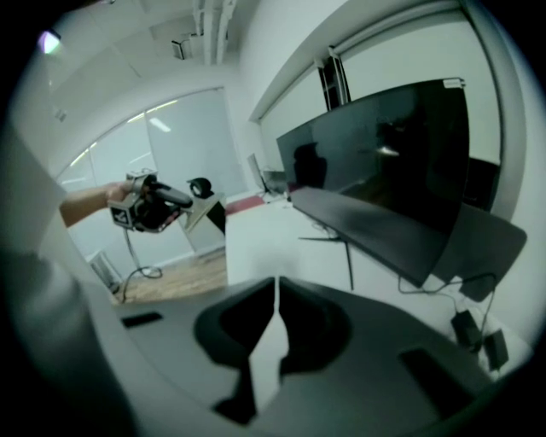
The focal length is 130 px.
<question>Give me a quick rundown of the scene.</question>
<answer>Wide fisheye view of a bright white room, with a gripper in the foreground over a white desk. A large dark screen stands on the right with cables and black power bricks near it. On the left, someone's hand is holding up a device with a cable hanging from it.</answer>
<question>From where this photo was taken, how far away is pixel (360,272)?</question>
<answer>approximately 35.5 cm</answer>
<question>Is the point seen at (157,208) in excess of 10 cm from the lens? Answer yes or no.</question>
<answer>yes</answer>
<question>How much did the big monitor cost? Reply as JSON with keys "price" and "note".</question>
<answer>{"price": null, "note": "can't tell the monitor's price from a photo"}</answer>
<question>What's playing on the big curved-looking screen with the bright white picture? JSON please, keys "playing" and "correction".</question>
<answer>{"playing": null, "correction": "the screen isn't showing a bright white picture, it's dark with just reflections on it"}</answer>
